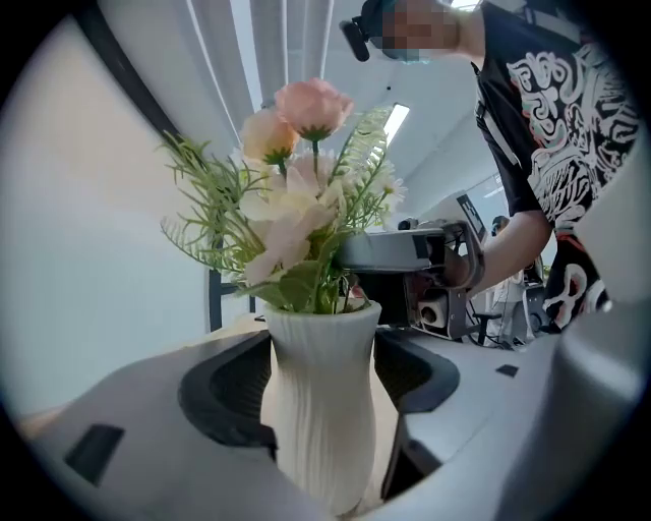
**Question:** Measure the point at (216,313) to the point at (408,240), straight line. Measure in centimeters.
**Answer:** About 141.5 centimeters, straight-line.

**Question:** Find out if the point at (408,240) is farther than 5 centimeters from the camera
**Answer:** yep

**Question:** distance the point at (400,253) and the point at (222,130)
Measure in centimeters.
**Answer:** Approximately 108.6 centimeters.

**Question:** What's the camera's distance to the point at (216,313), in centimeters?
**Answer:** About 105.7 centimeters.

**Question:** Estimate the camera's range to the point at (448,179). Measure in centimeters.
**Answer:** Looks like 234.9 centimeters.

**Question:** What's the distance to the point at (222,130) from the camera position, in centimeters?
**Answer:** The depth is 61.9 centimeters.

